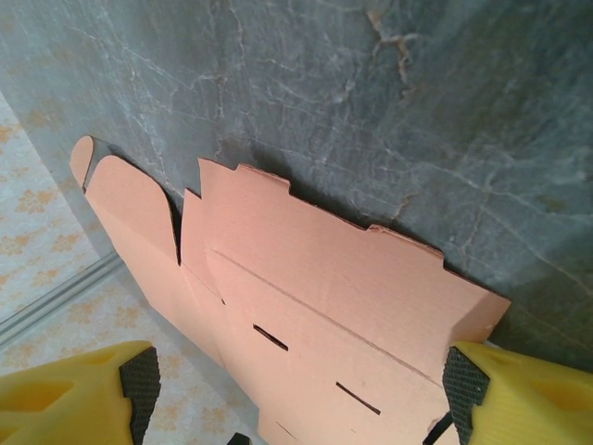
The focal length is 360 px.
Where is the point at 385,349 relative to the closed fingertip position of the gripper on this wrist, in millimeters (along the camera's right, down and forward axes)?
(26, 4, 16)

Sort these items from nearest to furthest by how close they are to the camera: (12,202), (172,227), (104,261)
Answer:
(172,227)
(12,202)
(104,261)

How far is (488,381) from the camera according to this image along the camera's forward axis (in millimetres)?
72

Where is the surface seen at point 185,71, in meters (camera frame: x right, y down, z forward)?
(-0.036, -0.047, 0.114)

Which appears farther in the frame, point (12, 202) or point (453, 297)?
point (12, 202)

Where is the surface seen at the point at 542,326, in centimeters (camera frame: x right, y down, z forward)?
(5.1, 2.2, 7.5)

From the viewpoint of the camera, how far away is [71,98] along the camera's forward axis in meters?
0.220

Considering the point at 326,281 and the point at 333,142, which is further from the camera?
the point at 326,281

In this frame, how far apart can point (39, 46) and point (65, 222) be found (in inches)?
20.00

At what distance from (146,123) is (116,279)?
2.479ft

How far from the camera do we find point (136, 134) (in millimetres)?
178

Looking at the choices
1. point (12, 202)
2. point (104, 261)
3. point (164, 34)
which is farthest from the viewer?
point (104, 261)

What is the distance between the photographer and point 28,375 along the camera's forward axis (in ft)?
0.230

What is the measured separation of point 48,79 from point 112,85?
108mm

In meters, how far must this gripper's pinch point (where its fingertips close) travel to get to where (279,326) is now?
0.061

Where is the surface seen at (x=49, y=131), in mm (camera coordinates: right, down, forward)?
(-232, -82, 332)

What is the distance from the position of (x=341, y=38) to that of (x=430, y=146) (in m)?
0.027

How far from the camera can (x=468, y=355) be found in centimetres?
8.0

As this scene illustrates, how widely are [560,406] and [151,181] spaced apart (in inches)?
7.57

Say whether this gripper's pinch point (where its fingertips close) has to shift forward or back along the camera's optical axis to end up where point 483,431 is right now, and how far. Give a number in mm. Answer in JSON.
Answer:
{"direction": "back", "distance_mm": 19}

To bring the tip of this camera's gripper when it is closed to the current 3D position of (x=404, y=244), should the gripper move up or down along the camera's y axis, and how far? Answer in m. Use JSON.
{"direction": "up", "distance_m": 0.029}

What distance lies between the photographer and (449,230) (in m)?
0.078

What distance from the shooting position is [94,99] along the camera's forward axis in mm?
191

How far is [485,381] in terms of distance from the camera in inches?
2.89

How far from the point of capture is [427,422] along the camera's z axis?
0.116 metres

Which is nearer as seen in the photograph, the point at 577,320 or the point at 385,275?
the point at 577,320
